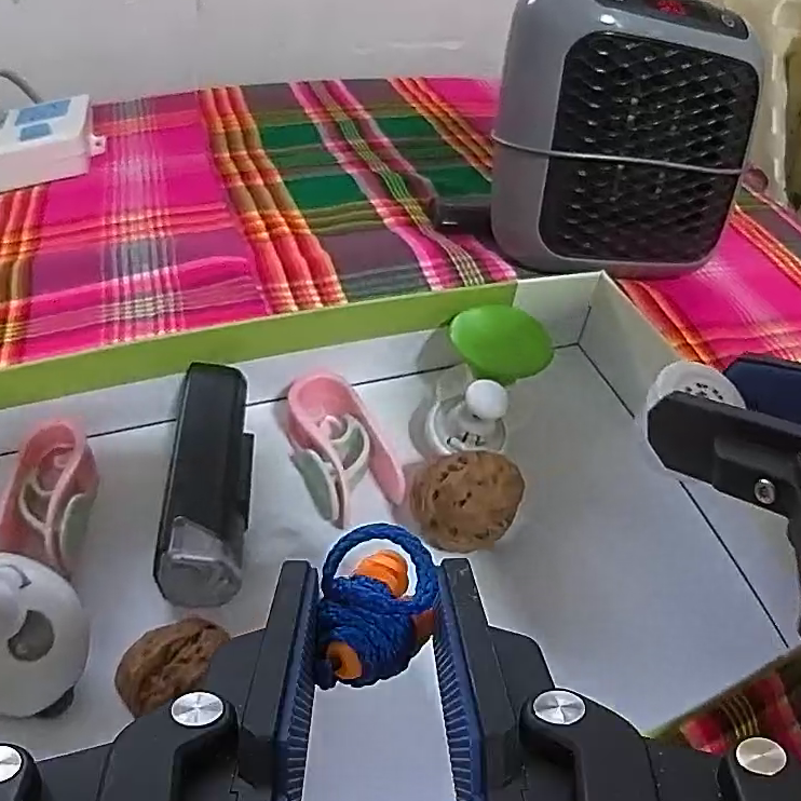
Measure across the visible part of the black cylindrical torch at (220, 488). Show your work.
Physical size ≈ 2.2 cm
Endpoints: (166, 481), (251, 492)
Size in the image = √((251 - 166)² + (492 - 481)²) = 86 px
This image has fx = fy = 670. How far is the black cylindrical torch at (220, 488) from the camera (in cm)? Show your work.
Distance from the camera = focal length · physical size / size in the image = 670 · 2.2 / 86 = 17.1 cm
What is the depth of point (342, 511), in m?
0.18
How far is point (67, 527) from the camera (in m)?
0.16
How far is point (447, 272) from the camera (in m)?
0.28
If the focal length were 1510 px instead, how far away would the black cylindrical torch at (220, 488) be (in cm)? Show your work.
Distance from the camera = focal length · physical size / size in the image = 1510 · 2.2 / 86 = 38.6 cm
